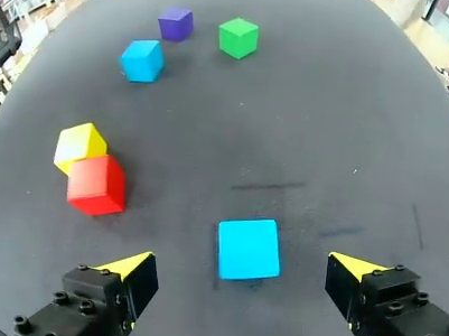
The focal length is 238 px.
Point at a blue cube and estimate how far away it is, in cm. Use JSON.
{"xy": [249, 247], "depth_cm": 11.6}
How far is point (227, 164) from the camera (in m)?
0.170
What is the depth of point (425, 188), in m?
0.173
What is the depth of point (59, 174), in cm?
15.3
